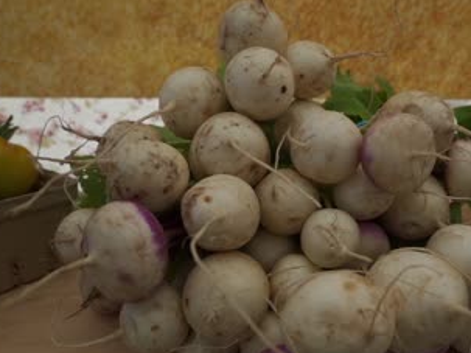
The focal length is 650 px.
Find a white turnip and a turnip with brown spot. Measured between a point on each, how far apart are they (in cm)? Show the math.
White turnip: at (338, 322), depth ~ 37.4 cm
Turnip with brown spot: at (118, 254), depth ~ 39.9 cm
Offset across the image ~ 13.9 cm
Depth offset = 39.9 - 37.4 = 2.5 cm
Straight-line distance = sqrt(offset across the image**2 + depth offset**2) = sqrt(13.9**2 + 2.5**2) = 14.1 cm
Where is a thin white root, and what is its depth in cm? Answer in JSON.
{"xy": [48, 279], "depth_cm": 38.9}
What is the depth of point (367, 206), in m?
0.463
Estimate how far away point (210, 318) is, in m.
0.409
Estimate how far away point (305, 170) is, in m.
0.466
